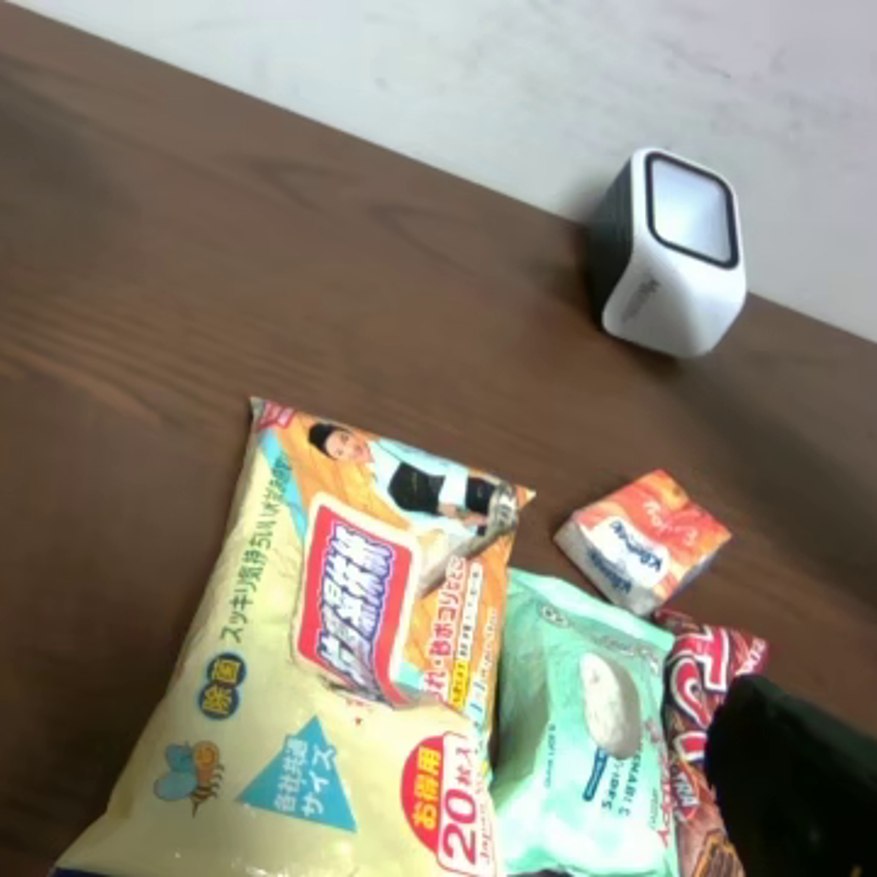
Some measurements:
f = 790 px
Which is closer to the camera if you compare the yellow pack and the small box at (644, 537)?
The closer one is the yellow pack.
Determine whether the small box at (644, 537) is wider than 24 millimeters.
Yes.
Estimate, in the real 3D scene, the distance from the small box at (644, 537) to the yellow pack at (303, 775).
Best guess: 214 millimeters.
